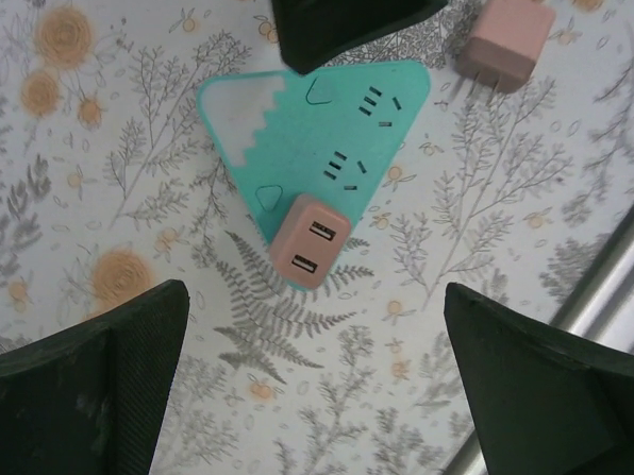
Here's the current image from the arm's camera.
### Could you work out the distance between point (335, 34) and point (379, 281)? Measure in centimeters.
16.8

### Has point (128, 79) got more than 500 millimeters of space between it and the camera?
no

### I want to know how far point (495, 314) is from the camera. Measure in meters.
0.109

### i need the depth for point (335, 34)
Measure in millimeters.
151

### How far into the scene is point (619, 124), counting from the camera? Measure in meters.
0.266

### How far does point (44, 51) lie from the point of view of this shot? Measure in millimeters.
283

